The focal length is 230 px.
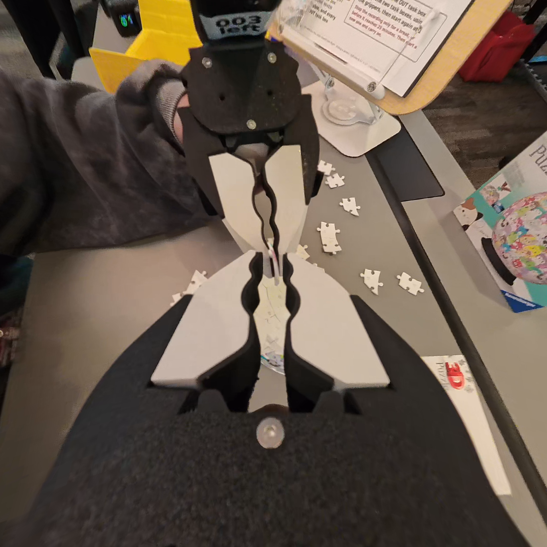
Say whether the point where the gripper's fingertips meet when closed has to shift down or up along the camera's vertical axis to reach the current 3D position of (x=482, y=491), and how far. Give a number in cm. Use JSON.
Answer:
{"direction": "down", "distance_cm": 5.3}

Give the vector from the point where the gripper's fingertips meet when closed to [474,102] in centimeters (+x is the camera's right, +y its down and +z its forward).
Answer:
(146.5, -123.6, 152.6)

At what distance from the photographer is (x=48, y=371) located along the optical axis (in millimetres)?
284

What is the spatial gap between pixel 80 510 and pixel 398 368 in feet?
0.25

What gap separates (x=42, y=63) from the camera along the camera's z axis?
80.8 centimetres

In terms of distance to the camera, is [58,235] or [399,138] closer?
[58,235]

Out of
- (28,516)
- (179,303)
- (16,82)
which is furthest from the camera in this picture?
(16,82)

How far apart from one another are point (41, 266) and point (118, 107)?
26.1 cm

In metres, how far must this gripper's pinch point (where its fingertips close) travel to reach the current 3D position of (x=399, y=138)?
0.51

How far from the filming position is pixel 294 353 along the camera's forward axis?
0.07m

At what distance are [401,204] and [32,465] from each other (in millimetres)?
617

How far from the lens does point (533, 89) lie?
5.815ft

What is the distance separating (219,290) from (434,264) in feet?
1.29

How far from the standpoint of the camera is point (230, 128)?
0.15 m

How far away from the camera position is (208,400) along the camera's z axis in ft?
0.19

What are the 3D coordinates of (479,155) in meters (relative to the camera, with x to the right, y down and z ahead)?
(1.295, -0.741, 1.443)

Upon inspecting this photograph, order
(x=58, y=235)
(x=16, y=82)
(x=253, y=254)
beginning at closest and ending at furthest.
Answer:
(x=253, y=254)
(x=16, y=82)
(x=58, y=235)

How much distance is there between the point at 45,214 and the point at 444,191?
668 millimetres

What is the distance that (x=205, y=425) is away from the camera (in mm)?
50

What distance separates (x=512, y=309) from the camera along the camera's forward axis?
1.134ft

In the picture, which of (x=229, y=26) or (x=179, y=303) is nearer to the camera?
(x=179, y=303)

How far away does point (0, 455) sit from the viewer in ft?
0.82

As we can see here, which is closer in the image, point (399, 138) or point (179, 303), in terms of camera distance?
point (179, 303)

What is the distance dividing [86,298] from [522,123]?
102.50 inches

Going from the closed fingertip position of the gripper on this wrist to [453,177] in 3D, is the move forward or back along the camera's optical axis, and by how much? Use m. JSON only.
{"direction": "forward", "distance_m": 0.304}

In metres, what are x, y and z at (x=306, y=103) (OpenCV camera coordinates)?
(0.022, -0.114, 0.154)

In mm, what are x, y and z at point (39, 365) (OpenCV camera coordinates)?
(-291, 115, 285)
